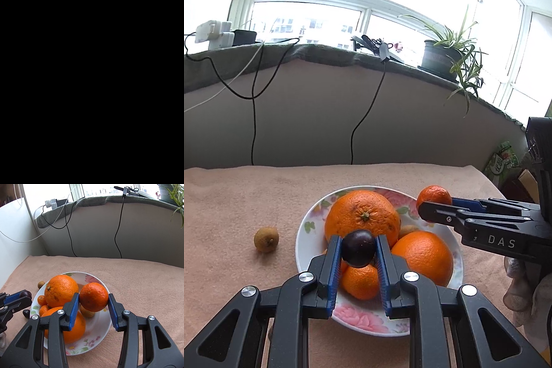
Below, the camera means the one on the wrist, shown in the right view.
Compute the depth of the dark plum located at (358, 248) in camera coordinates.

10.9 centimetres.

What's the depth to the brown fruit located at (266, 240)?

16.2 centimetres.

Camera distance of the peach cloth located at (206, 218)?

17.0 centimetres.

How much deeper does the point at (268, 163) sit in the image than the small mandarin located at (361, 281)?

26.4 centimetres.

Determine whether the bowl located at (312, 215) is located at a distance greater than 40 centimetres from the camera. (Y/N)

N.

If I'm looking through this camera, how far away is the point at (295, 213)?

22.0 centimetres.

